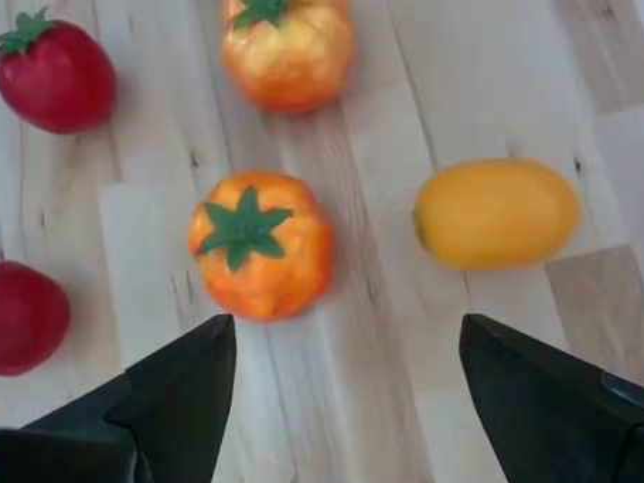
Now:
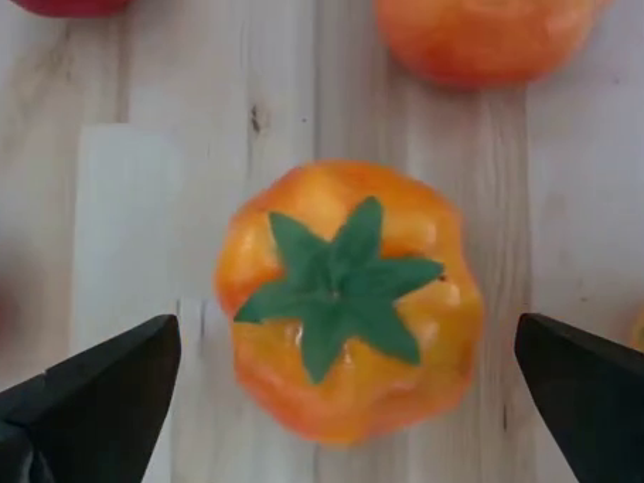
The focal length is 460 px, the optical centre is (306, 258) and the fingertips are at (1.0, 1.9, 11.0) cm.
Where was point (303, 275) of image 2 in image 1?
[225, 229]
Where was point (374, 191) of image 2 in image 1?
[253, 182]
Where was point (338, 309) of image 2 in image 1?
[243, 241]
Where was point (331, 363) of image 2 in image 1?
[241, 265]
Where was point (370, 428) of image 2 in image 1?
[276, 298]
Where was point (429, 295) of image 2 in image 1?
[289, 224]
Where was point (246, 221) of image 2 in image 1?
[197, 212]
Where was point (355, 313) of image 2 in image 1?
[251, 241]
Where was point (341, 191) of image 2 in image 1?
[237, 186]
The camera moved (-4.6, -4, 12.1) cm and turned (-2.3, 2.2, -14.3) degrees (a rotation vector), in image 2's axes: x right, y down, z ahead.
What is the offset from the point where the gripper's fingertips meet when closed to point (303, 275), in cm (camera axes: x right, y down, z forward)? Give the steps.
Match in image 1: (225, 229)
Lens distortion: small
With the camera's turn undone = (225, 229) rotated by (2.3, -2.2, 14.3) degrees = (219, 189)
Parallax in y = 189 - 275 = -86 px
Pixels from centre = 189 - 258 = -69 px
Depth = (focal length * move down - pixels from centre * move ahead) / parallax = (460 * (-4) - (-69) * 12.1) / (-86) = (-1840 - (-834.9)) / (-86) = -1005.1 / (-86) = 11.7 cm
Right of the camera = (x - centre x) * depth / focal length = (303 - 306) * 11.7 / 460 = -0.1 cm
Down from the camera = (y - centre y) * depth / focal length = (275 - 258) * 11.7 / 460 = 0.4 cm
Offset = (right, down, depth) - fingertips = (-0.1, 0.4, 11.7) - (1.0, 1.9, 11.0) = (-1.1, -1.5, 0.7) cm
Between the fingers? maybe
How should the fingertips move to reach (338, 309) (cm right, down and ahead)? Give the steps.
Match in image 1: (243, 241)
Lens distortion: small
With the camera's turn undone = (243, 241) rotated by (2.3, -2.2, 14.3) degrees = (233, 205)
Parallax in x = 233 - 338 = -105 px
Pixels from centre = 233 - 306 = -73 px
Depth = (focal length * move right - pixels from centre * move ahead) / parallax = (460 * (-4.6) - (-73) * 12.1) / (-105) = (-2116 - (-883.3)) / (-105) = -1232.7 / (-105) = 11.7 cm
Right of the camera = (x - centre x) * depth / focal length = (338 - 306) * 11.7 / 460 = 0.8 cm
Down from the camera = (y - centre y) * depth / focal length = (309 - 258) * 11.7 / 460 = 1.3 cm
Offset = (right, down, depth) - fingertips = (0.8, 1.3, 11.7) - (1.0, 1.9, 11.0) = (-0.2, -0.6, 0.7) cm
Between the fingers? maybe
